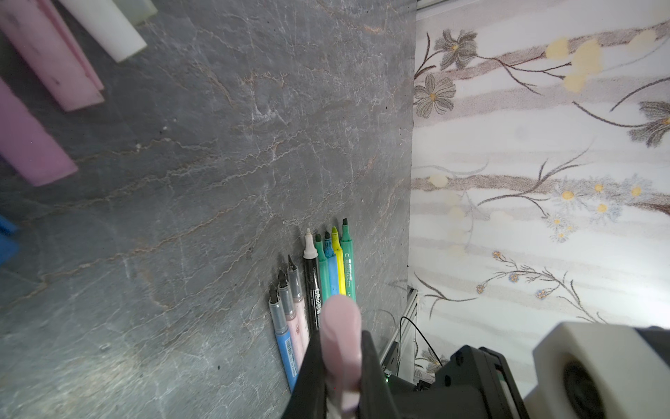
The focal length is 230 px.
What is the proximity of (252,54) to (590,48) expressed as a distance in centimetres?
65.0

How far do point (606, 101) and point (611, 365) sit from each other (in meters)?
0.64

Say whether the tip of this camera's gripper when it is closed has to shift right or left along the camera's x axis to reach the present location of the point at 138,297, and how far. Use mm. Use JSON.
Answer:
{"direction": "left", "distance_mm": 103}

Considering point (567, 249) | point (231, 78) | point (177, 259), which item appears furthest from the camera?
point (567, 249)

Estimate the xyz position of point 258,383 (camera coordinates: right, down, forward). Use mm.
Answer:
(-70, 136, 193)

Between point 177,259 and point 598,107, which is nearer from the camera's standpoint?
point 177,259

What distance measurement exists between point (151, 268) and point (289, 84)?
15.9 centimetres

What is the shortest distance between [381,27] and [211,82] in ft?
1.04

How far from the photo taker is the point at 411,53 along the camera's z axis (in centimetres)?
50.5

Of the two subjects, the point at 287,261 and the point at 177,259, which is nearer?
the point at 177,259

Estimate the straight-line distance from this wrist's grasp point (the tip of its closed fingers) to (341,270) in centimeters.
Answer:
17.8

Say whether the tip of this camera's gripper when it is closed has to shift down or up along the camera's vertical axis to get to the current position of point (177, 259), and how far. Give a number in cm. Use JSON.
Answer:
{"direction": "up", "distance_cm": 2.3}

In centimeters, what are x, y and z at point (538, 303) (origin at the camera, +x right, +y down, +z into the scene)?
(47.7, 22.0, 56.9)

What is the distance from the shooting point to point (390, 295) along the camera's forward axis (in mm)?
496

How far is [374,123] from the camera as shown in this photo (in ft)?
1.18

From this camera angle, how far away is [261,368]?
196 mm

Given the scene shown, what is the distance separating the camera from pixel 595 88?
46.3cm

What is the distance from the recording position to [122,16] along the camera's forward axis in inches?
3.83

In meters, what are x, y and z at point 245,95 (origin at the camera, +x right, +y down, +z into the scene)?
(-0.068, -0.073, 0.164)

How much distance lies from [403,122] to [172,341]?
47.8 cm

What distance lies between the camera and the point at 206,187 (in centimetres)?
14.4

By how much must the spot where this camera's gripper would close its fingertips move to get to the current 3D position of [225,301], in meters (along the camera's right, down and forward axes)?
(-0.080, 0.010, 0.068)

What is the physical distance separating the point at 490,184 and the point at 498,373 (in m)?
0.54

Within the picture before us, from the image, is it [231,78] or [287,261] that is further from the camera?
[287,261]

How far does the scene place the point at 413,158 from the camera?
65.7 cm

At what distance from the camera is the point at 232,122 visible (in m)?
0.16

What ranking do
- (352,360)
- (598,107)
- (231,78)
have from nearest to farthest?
(352,360) < (231,78) < (598,107)
